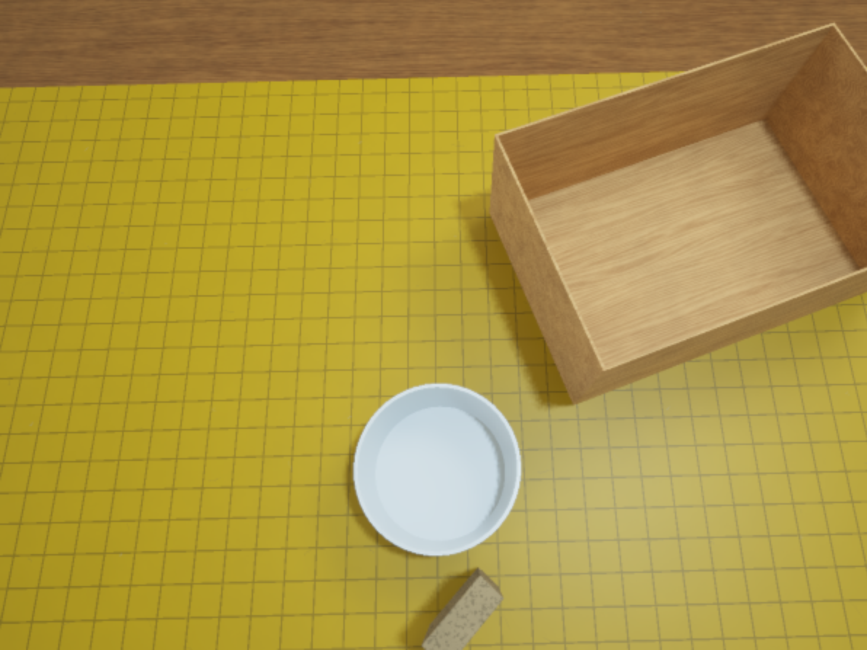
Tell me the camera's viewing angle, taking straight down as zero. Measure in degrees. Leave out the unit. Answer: 18
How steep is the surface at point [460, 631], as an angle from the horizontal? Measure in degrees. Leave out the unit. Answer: 0
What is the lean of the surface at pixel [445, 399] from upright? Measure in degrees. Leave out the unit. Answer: 9
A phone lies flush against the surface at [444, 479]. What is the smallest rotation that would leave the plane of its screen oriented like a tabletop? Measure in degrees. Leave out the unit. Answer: 0
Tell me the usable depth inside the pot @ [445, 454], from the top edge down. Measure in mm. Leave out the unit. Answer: 60
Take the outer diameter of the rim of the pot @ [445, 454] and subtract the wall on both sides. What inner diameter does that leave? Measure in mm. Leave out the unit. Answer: 142
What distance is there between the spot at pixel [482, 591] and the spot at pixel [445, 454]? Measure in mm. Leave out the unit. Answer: 159
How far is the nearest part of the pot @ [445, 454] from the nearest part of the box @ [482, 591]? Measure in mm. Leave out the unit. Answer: 20
